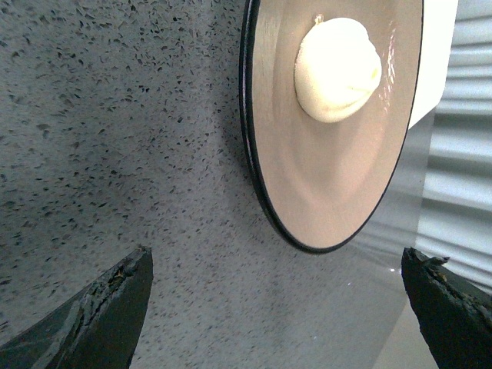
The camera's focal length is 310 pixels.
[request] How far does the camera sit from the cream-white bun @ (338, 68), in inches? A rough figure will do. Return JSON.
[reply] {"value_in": 6}
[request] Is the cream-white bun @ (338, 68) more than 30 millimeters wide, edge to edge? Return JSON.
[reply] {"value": true}
